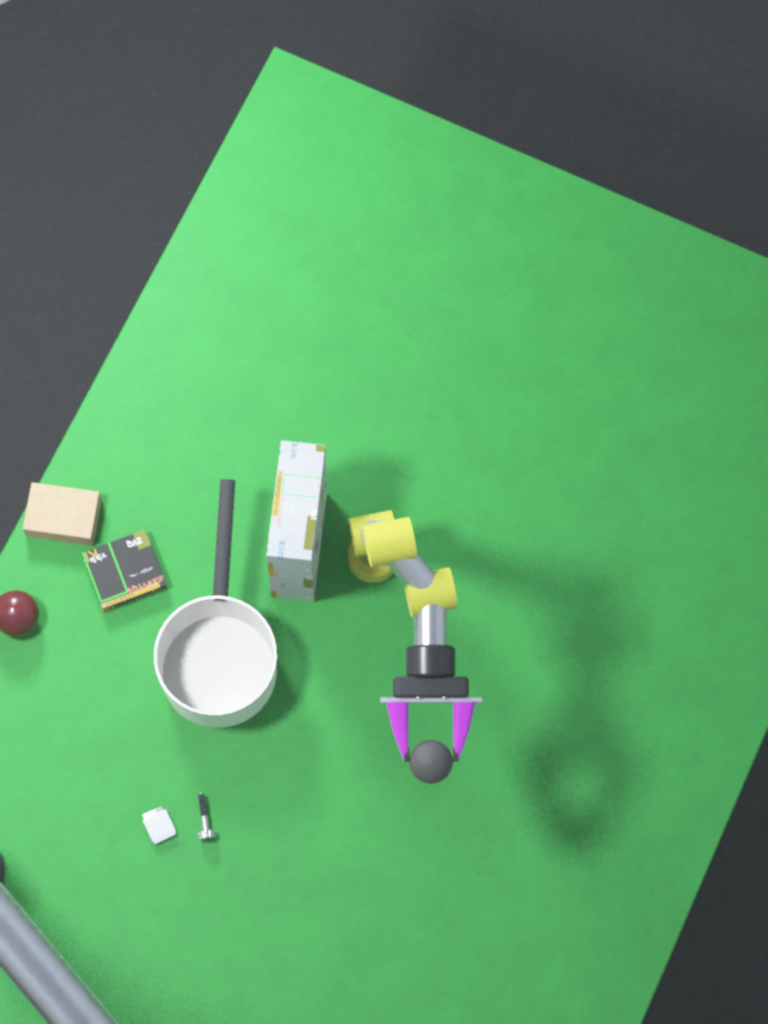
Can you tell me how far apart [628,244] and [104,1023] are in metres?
1.529

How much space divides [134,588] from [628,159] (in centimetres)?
153.1

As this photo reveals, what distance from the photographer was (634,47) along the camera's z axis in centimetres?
455.8

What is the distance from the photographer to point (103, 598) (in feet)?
11.276

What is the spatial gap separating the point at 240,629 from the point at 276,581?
0.362 ft

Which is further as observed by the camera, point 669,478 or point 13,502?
point 13,502

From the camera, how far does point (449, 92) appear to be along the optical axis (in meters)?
4.524

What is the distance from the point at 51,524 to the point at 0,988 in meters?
0.657

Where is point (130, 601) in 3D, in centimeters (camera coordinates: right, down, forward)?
(-36.4, 12.9, 345.3)

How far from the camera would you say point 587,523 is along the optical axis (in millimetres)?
3508

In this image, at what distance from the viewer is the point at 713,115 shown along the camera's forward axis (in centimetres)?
451.8

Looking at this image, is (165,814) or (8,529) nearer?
(165,814)

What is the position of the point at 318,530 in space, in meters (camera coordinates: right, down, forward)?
(-0.092, 0.026, 3.375)

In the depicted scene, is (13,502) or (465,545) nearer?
(465,545)

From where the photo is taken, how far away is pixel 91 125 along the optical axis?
176.88 inches

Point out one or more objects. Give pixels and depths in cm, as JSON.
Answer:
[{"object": "bolt", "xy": [204, 820], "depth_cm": 335.2}, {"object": "ball", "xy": [431, 761], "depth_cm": 307.2}]

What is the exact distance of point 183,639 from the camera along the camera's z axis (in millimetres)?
3442

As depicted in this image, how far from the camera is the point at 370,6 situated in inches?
180.18
